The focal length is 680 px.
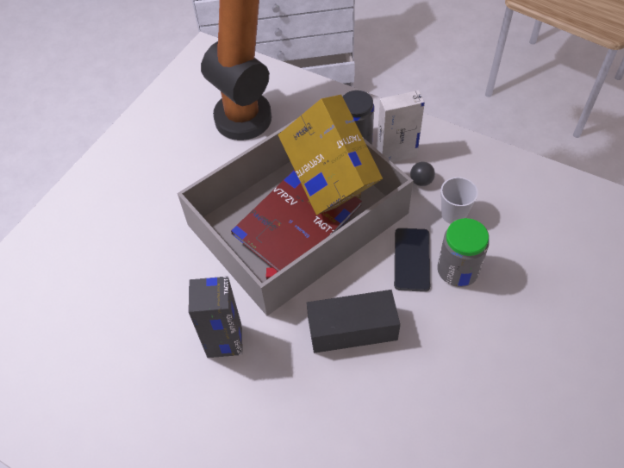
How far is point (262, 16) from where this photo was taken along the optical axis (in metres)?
2.421

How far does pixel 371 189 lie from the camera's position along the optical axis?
5.135 ft

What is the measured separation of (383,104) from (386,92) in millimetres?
1370

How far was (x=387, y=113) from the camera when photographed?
146.3cm

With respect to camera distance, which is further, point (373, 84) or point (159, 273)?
point (373, 84)

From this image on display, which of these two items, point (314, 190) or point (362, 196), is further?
point (362, 196)

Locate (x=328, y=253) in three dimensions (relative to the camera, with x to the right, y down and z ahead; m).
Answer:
(0.035, 0.041, 1.393)

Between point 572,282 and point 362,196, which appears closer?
point 572,282

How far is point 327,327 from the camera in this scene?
1.297 metres

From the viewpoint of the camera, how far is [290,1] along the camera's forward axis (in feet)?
7.820

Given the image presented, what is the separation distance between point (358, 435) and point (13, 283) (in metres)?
0.811

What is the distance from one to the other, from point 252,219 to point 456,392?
54.9 centimetres

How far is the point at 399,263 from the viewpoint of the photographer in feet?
4.745

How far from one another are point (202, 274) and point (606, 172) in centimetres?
172.7

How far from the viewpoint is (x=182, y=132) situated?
169.0 centimetres

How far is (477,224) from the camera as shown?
1.341 meters

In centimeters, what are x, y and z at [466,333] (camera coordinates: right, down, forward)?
(30.9, 20.0, 135.9)
